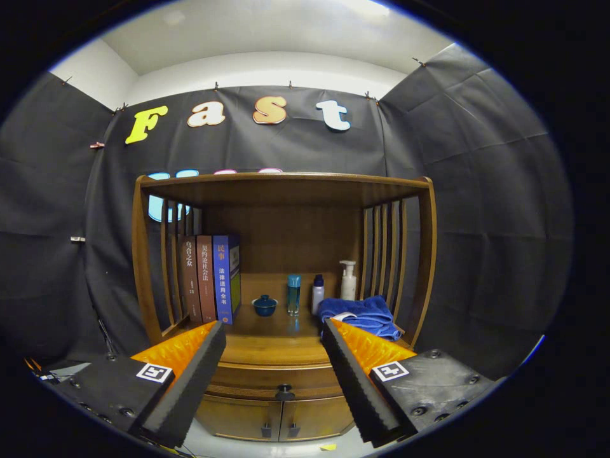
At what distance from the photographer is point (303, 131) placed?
35.47 inches

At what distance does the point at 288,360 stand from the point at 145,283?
32.2cm

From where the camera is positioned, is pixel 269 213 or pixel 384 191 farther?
pixel 269 213

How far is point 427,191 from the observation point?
362mm

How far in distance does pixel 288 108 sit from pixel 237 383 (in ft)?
3.998

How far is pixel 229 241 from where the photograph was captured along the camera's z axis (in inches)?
18.99

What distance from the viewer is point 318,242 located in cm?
68.0

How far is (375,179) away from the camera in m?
0.349

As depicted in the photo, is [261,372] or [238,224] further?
[238,224]

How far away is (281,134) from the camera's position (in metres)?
0.878

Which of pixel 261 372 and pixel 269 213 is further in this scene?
pixel 269 213

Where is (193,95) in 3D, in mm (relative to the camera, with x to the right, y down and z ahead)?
(-563, -854, 785)

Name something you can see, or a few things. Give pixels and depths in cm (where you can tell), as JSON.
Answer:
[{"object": "cabinet", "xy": [283, 286]}, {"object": "countertop", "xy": [271, 343], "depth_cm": 37.9}]

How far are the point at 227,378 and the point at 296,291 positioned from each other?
0.325 m

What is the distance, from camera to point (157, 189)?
338 mm

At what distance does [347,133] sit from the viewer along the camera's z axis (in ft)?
3.122

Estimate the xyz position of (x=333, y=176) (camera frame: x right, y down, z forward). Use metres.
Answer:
(0.050, -0.102, 0.345)

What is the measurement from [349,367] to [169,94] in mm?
1418
